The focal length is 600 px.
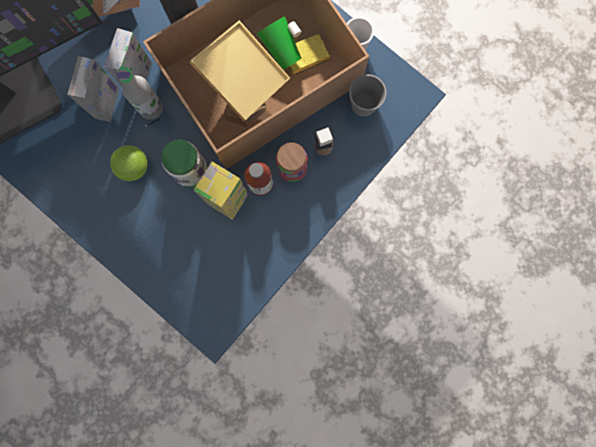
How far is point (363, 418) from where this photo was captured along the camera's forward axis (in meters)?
2.084

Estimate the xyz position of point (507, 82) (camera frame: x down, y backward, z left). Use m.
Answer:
(-0.525, -2.223, -0.778)

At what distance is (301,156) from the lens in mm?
1356

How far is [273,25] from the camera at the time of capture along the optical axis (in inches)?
54.83

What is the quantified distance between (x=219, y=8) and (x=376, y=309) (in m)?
1.174

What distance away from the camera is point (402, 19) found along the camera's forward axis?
225.3 centimetres

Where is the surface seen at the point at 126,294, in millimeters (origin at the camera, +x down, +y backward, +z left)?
(247, -2138, 601)

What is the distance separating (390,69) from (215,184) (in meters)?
0.559

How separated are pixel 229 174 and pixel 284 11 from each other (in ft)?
1.679

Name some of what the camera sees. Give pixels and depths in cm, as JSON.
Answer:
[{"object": "cup", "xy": [366, 94], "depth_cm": 149.7}, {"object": "jar", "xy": [292, 162], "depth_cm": 135.5}]

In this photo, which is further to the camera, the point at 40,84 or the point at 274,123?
the point at 40,84

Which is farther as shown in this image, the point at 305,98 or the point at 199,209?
the point at 199,209

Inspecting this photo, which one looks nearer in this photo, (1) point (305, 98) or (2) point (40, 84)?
(1) point (305, 98)

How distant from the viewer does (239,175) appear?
147.8 cm

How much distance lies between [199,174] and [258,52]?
1.021ft

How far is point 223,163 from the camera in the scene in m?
1.422

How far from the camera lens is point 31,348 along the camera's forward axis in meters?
2.117

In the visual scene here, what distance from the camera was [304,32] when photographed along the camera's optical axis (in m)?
1.518
